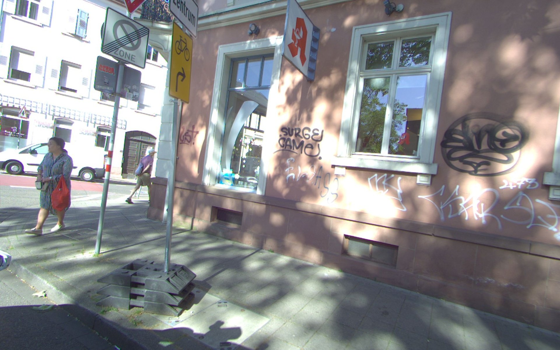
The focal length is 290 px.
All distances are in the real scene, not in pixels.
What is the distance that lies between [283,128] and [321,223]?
171cm

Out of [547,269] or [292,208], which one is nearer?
[547,269]

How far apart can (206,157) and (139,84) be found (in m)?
2.04

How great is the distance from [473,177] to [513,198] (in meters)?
0.46

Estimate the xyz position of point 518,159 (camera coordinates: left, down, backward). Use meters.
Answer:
(-2.79, -0.27, -3.39)

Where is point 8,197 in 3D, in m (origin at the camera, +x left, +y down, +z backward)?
(7.79, 0.41, -8.20)

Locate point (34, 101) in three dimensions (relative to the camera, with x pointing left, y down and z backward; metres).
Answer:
(15.57, -4.97, -18.17)

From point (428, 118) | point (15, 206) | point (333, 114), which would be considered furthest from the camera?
point (15, 206)

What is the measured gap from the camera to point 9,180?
11428 mm

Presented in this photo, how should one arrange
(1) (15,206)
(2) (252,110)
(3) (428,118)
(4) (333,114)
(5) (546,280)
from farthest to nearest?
(1) (15,206) > (2) (252,110) > (4) (333,114) > (3) (428,118) > (5) (546,280)

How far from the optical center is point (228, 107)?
6.05 meters

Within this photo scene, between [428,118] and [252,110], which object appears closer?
[428,118]

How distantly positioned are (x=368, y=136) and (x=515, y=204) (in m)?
5.08

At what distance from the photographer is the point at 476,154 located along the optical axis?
3602mm

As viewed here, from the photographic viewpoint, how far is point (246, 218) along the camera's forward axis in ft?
17.2

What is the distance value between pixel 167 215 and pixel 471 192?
5.45 meters

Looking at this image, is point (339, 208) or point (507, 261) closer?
point (507, 261)

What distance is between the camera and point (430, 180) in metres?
3.84

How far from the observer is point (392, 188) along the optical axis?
4.09 m

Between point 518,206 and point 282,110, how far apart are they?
3554mm

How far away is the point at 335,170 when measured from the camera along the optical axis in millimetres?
4525

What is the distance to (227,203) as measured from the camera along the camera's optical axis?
5.49 m

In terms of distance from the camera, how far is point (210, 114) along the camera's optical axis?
5896 mm
